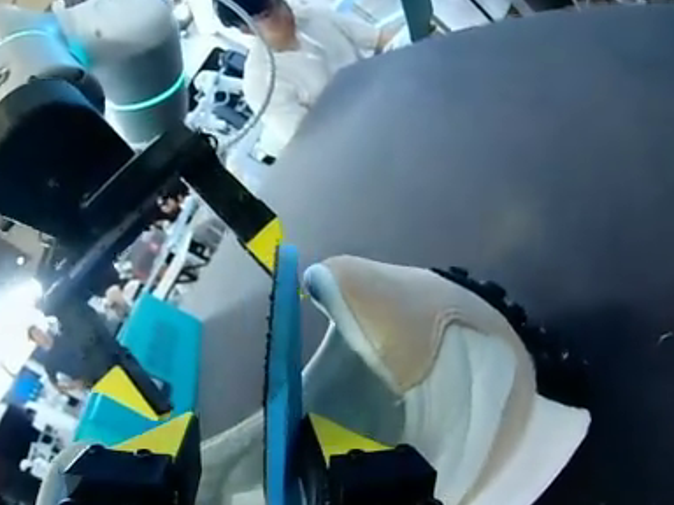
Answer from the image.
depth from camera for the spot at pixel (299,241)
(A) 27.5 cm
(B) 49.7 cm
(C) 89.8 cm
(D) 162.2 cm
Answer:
B
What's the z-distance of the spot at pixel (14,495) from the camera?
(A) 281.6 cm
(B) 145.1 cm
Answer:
A
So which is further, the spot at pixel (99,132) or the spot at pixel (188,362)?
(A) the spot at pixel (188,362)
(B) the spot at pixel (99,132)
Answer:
A
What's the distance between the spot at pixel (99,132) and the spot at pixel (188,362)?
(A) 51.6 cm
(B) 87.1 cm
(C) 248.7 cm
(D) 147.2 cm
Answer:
A
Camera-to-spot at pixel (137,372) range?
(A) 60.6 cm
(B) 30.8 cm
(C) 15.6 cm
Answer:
C
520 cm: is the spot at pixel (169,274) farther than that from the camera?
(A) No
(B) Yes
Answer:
A
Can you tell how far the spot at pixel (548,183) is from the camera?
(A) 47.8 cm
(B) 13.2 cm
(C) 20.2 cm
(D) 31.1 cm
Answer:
C
